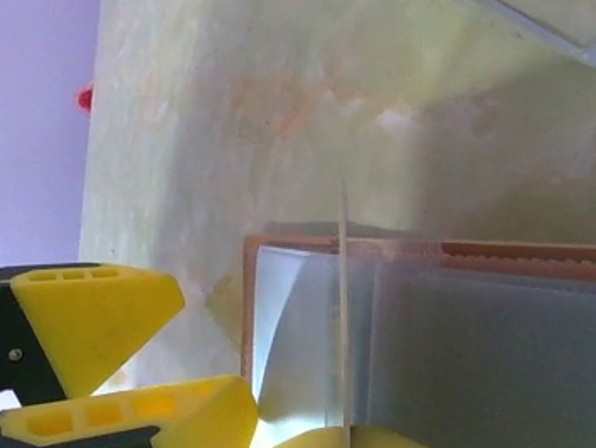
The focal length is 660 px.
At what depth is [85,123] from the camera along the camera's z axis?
0.702 meters

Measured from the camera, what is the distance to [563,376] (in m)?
0.092

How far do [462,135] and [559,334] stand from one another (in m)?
0.046

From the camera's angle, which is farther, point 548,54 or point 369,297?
point 369,297

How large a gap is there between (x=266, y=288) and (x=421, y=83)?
75mm

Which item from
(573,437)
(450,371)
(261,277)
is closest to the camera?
(573,437)

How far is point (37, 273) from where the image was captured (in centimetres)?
26.2

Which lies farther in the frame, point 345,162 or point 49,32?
point 49,32

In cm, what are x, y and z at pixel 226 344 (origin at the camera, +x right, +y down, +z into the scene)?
(-2.5, 4.3, 23.9)

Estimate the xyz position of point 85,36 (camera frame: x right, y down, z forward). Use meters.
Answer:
(-0.223, -0.197, 0.693)

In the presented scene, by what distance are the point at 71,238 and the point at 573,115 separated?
0.672 m

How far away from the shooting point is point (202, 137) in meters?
0.283

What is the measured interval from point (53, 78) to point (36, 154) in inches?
3.15

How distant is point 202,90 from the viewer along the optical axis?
0.946 feet

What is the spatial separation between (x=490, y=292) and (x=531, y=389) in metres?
0.017

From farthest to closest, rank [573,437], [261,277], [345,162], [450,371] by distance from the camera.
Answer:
[261,277], [345,162], [450,371], [573,437]

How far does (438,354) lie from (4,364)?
0.636 ft

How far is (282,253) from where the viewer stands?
6.96 inches

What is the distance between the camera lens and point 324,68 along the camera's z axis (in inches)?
7.10

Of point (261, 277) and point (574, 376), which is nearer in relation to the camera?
point (574, 376)

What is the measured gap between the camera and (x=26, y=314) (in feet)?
0.829

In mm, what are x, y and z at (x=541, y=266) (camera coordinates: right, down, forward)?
(37, 7, 98)

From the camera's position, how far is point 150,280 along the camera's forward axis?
0.267 m
